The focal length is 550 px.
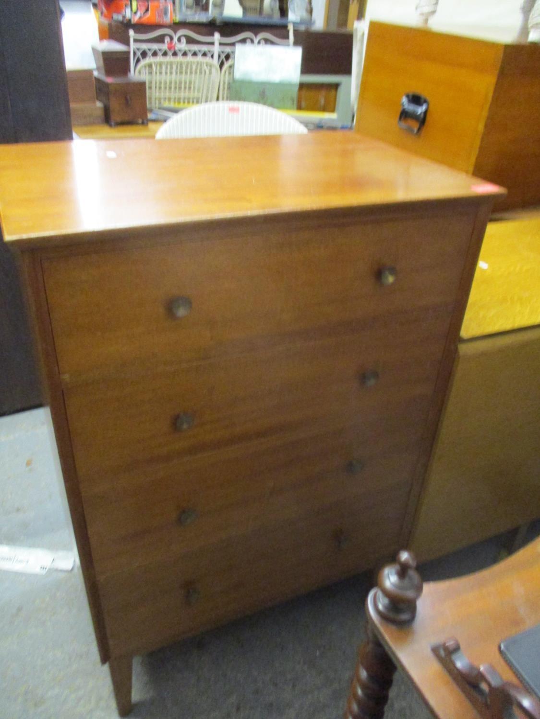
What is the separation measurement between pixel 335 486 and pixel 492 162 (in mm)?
770

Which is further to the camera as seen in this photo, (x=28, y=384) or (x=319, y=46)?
(x=319, y=46)

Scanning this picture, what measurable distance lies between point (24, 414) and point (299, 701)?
117cm

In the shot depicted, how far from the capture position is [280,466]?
93cm

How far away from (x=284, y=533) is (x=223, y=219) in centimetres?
61

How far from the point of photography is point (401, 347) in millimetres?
898

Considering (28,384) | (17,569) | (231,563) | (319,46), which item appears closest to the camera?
(231,563)

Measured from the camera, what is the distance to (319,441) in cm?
93

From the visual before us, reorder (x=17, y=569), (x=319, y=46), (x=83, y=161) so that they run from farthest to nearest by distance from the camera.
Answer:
(x=319, y=46), (x=17, y=569), (x=83, y=161)

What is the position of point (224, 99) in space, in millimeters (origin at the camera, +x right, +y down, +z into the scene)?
(-223, -1271, 2713)

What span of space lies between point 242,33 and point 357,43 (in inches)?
56.7

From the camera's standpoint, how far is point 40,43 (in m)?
1.36

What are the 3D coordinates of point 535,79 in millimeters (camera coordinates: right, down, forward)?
(539, -569, 1124)

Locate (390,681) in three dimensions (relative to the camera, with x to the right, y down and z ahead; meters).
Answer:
(0.14, 0.39, 0.66)

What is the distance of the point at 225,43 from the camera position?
2.84 metres

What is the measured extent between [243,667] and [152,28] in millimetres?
2822

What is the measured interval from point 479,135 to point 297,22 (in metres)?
2.30

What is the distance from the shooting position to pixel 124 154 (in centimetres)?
88

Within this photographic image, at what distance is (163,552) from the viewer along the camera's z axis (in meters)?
0.91

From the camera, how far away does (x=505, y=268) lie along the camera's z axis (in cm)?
110

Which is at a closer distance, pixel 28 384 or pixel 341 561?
pixel 341 561

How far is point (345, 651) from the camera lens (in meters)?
1.17

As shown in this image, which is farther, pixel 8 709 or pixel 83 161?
pixel 8 709
